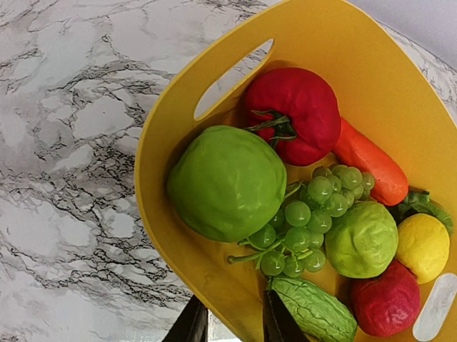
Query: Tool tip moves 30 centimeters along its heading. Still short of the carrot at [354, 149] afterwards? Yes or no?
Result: no
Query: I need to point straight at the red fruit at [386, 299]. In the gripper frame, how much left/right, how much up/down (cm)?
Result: 13.2 centimeters right; 7.7 centimeters down
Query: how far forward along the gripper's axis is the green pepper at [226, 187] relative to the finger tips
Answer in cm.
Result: about 5.3 centimeters
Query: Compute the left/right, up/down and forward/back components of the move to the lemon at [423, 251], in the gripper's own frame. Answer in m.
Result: 0.182 meters right; 0.052 meters down; 0.067 meters forward
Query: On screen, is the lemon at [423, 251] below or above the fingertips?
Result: above
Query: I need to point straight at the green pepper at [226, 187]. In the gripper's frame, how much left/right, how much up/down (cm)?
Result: 0.5 centimeters left; 2.7 centimeters up
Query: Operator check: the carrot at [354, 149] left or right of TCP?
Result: right
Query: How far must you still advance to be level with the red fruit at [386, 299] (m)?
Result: about 0.039 meters
